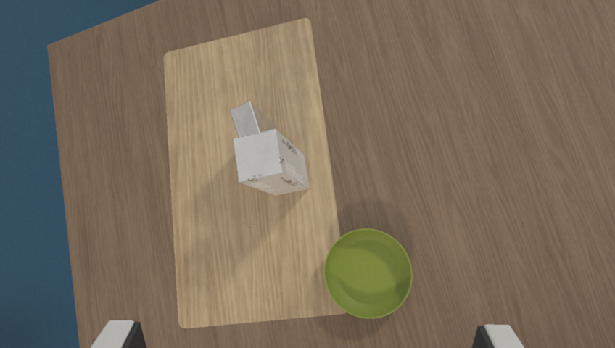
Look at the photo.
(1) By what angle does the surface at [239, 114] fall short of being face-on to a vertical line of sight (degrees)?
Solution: Approx. 0°.
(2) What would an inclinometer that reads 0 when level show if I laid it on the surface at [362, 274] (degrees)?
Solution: Approx. 0°.
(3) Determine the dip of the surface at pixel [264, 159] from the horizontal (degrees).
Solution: Approx. 0°.
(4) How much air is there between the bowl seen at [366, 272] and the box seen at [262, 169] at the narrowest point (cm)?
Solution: Approx. 7.4 centimeters.
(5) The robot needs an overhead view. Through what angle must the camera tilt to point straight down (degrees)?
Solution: Approx. 16°.
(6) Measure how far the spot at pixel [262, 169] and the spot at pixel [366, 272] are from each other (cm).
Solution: Approx. 18.0 centimeters.
